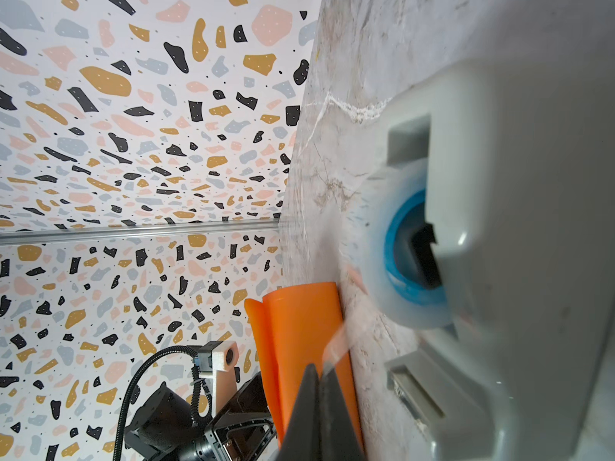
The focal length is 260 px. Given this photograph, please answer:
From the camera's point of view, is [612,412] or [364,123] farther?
[364,123]

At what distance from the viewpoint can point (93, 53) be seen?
406mm

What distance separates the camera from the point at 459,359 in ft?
0.275

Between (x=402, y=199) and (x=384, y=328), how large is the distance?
0.159 meters

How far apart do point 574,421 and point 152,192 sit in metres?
0.882

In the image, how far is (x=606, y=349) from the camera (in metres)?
0.069

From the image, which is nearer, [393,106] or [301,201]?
[393,106]

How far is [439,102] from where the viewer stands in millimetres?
62

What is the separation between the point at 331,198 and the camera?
1.056 feet

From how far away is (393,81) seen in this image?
0.170 m

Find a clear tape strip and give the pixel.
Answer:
(337, 339)

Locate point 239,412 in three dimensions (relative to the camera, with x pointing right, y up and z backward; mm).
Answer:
(-93, -234, -363)

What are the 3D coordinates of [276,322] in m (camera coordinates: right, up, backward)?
(-0.033, -0.092, -0.280)

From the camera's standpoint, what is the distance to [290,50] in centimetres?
42.3

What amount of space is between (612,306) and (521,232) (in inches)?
1.54

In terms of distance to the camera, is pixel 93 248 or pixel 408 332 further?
pixel 93 248

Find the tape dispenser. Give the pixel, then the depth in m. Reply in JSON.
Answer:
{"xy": [534, 239], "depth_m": 0.059}

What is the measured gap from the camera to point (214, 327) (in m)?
0.909

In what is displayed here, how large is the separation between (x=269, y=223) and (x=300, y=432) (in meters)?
0.968
